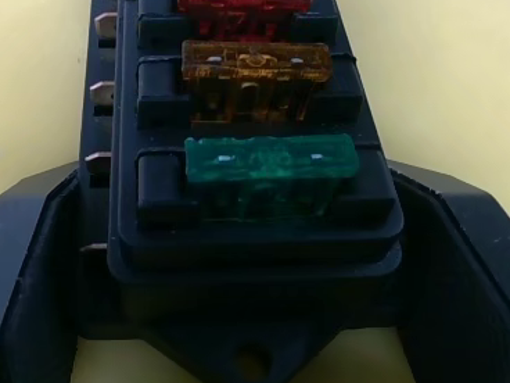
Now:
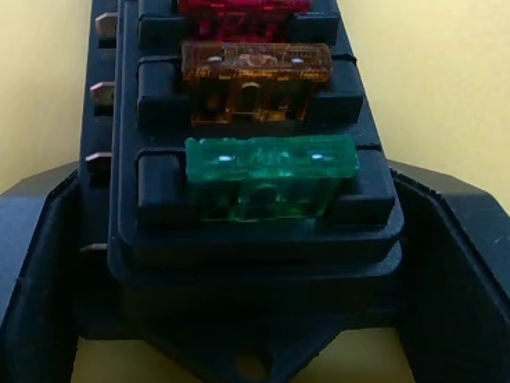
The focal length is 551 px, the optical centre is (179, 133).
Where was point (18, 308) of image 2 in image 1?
on the gripper
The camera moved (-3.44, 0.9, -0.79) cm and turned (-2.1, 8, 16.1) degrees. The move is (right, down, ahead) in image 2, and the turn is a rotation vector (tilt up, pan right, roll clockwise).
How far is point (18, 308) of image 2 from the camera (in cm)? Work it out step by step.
Same point in image 1: it moves with the camera, so can't triangulate
Estimated depth ≈ 6.0 cm
